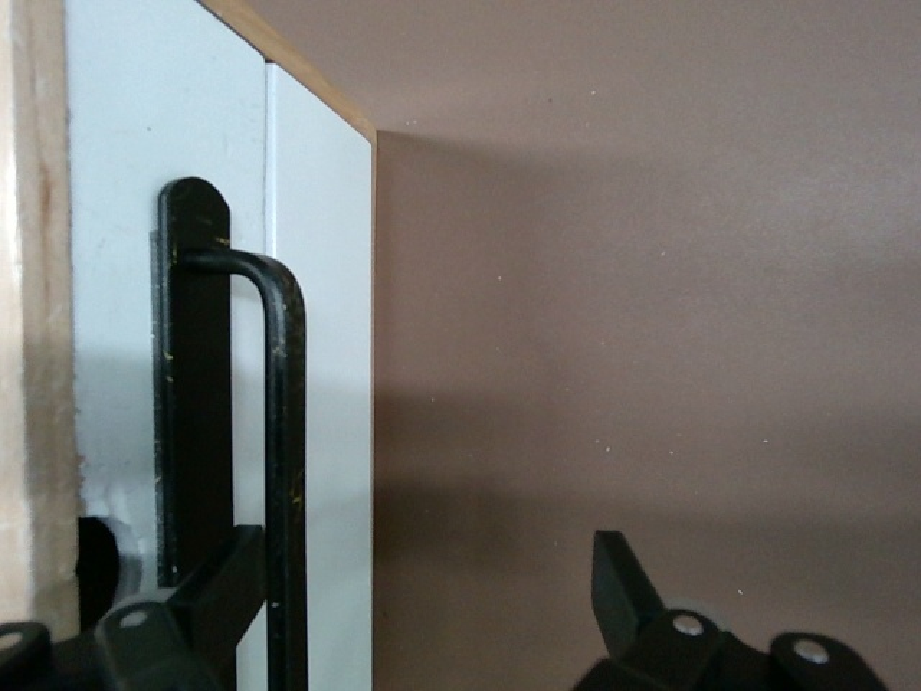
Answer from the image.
What's the left-right separation from the fingertips to the handle near (289, 434)? Answer in a sentence. The lateral offset of the handle near (289, 434) from the gripper fingertips is 1.6 inches to the left.
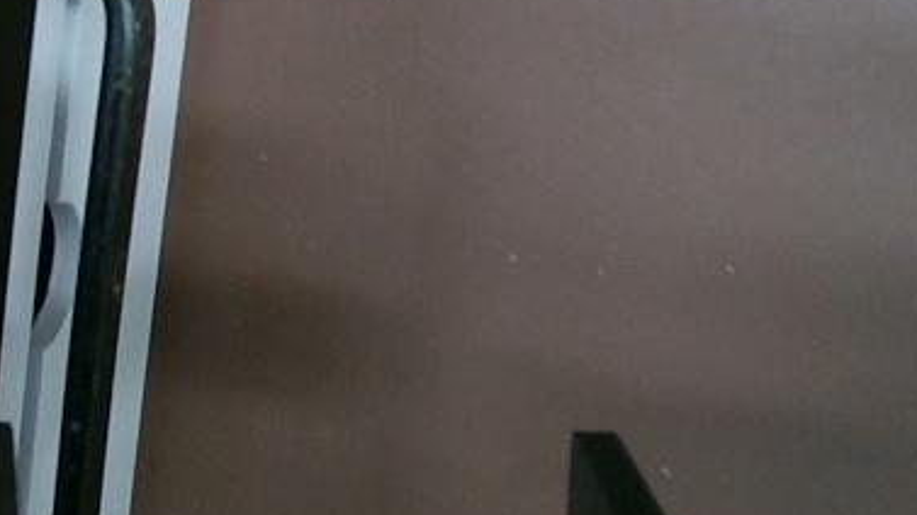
What's the left-right separation from the fingertips to the handle near (122, 219)? Answer in a sentence. The lateral offset of the handle near (122, 219) from the gripper fingertips is 1.5 inches to the left.
